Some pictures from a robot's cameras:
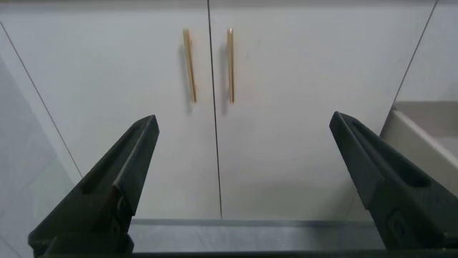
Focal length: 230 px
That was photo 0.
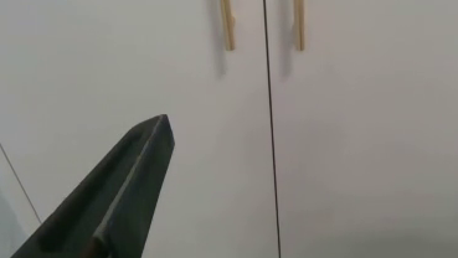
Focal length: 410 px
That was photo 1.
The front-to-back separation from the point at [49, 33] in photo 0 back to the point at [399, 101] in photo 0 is 7.3 centimetres.
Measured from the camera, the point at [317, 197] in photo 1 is 60.2 centimetres away.
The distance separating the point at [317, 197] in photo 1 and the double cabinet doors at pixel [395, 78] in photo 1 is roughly 22.1 centimetres.
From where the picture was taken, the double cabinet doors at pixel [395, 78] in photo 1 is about 48.3 centimetres away.
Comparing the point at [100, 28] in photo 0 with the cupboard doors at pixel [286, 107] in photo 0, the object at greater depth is the cupboard doors at pixel [286, 107] in photo 0.
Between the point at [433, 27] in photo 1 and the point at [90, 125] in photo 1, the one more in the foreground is the point at [433, 27] in photo 1.
